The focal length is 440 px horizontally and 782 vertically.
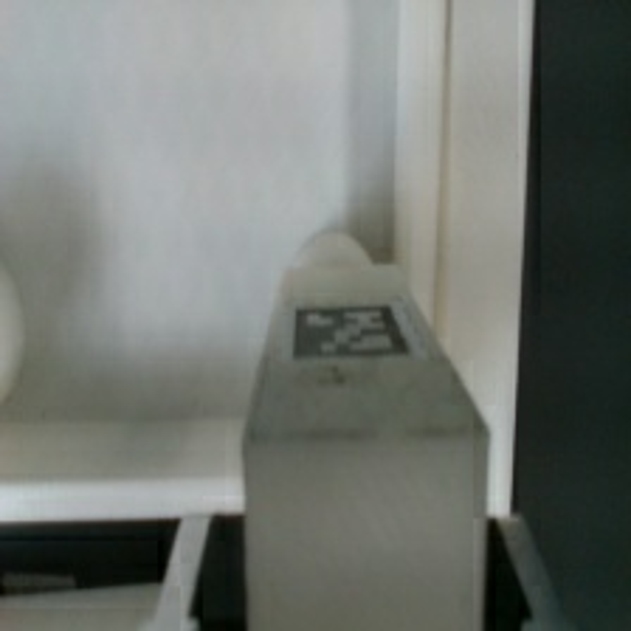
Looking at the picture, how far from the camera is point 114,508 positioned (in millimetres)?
131

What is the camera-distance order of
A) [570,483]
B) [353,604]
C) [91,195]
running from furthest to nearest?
[570,483]
[91,195]
[353,604]

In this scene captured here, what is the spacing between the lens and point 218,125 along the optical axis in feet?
0.436

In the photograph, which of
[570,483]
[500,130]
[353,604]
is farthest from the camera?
[570,483]

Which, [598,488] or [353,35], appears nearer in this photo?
[353,35]

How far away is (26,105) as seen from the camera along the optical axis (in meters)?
0.129

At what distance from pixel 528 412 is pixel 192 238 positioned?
0.118 metres

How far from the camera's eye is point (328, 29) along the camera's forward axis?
0.131 m

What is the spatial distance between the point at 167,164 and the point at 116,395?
0.148ft

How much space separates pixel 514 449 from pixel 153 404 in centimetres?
12.3

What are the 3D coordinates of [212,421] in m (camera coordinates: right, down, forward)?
(-0.035, 0.020, 0.146)

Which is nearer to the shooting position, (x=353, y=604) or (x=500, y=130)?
(x=353, y=604)

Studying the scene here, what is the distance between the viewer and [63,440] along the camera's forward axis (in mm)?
139

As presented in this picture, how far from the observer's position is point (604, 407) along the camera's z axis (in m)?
0.157

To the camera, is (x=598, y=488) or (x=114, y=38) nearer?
(x=114, y=38)

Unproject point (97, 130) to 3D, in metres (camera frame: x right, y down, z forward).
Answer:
(-0.065, -0.030, 0.131)

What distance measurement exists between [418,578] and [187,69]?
0.345 ft

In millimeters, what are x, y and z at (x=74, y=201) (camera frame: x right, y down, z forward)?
(-73, -18, 133)

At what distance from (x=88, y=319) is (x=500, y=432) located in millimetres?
124

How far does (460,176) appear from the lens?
0.376 feet

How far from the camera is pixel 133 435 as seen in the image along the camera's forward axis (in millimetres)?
141

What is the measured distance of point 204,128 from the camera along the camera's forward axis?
0.435 ft

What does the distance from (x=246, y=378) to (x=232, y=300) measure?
1.5cm
